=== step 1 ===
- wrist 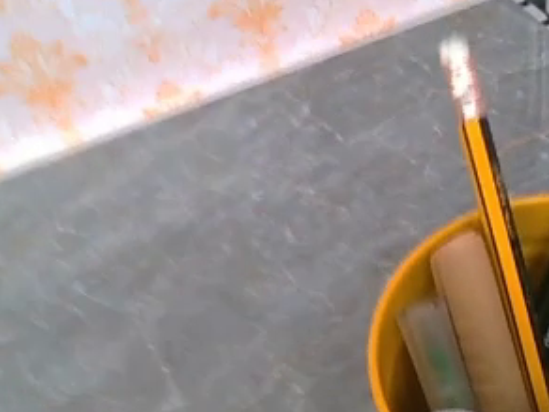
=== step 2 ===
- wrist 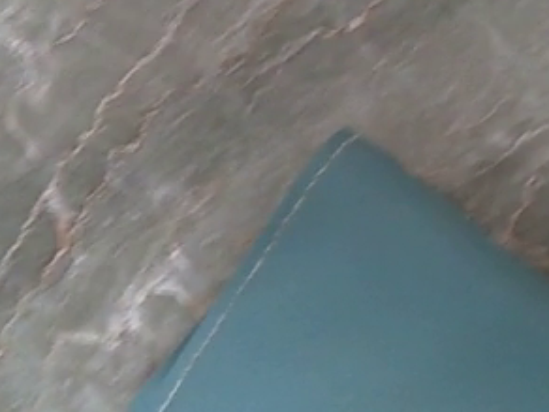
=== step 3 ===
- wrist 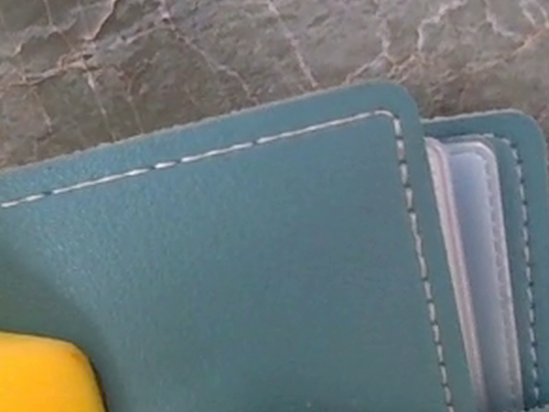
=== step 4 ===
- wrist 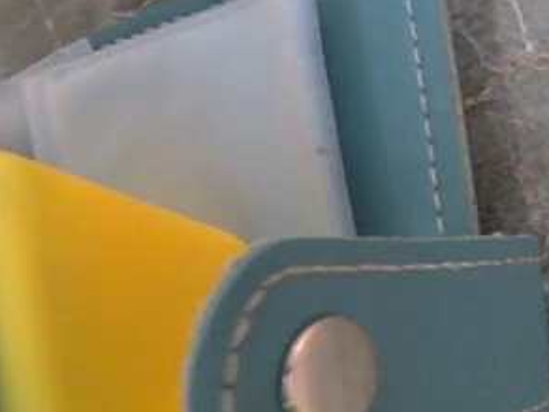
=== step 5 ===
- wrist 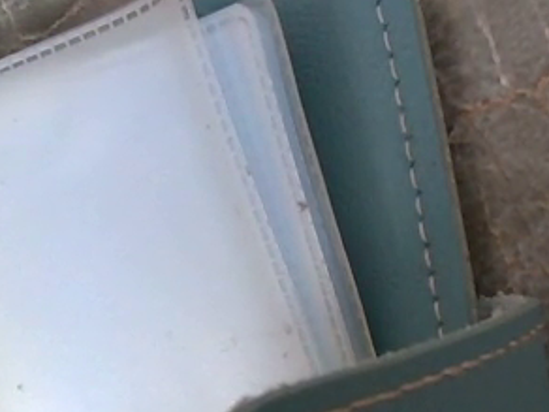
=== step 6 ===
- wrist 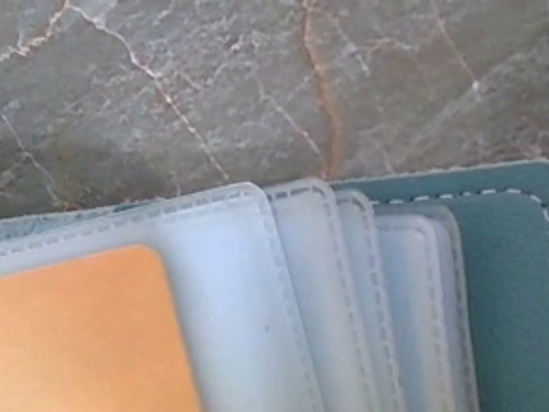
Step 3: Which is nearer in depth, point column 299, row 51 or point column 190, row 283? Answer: Point column 190, row 283 is in front.
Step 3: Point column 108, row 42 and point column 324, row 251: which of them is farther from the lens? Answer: I'd go with point column 108, row 42.
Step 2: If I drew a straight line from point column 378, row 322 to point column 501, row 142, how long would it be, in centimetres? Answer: Straight line: 4.2 centimetres.
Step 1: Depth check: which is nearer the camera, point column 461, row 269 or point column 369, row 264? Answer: The nearer one is point column 461, row 269.
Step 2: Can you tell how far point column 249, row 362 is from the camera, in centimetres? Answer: Estimated at 13.2 centimetres.
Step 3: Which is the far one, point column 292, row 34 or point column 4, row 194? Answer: Looks like point column 292, row 34.
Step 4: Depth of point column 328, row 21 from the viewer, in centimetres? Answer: Approximately 8.8 centimetres.
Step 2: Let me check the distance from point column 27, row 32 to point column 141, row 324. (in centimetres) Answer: I get 6.9 centimetres.
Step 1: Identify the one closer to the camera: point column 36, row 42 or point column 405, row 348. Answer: Point column 405, row 348, by the look of it.
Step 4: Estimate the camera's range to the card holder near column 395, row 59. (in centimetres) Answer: 8.4 centimetres or so.
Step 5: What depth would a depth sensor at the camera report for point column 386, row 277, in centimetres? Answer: Approximately 7.9 centimetres.
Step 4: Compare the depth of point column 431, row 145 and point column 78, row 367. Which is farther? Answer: That would be point column 431, row 145.
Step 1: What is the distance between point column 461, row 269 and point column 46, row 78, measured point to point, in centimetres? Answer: About 36.5 centimetres.
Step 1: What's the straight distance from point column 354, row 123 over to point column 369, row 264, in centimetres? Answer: It's about 11.0 centimetres.
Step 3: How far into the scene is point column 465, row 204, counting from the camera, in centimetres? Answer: 9.6 centimetres from the camera.
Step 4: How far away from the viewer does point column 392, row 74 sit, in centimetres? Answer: Around 8.5 centimetres.
